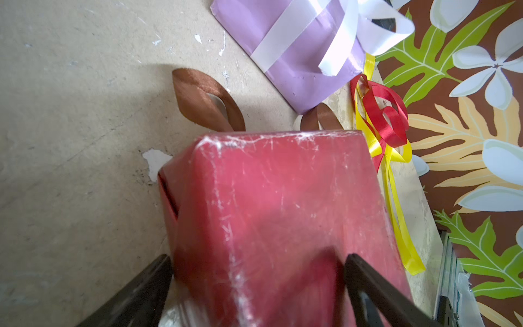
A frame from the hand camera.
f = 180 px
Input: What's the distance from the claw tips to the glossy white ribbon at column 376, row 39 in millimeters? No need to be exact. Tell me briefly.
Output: About 188 mm straight-line.
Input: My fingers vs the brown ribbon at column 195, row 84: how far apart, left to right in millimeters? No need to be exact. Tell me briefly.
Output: Roughly 49 mm left.
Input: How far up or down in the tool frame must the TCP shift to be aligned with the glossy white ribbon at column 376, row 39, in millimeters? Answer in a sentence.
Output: The TCP, moving up or down in the end effector's frame to center on the glossy white ribbon at column 376, row 39, needs to go 105 mm up.
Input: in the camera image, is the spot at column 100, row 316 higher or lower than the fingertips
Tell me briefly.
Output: In the camera image, the spot at column 100, row 316 appears lower than the fingertips.
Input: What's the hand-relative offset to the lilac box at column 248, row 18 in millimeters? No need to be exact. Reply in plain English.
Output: 11 mm left, 121 mm up and 139 mm forward to reach the lilac box.
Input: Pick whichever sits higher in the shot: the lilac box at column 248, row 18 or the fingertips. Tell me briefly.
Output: The lilac box at column 248, row 18 is higher in the shot.
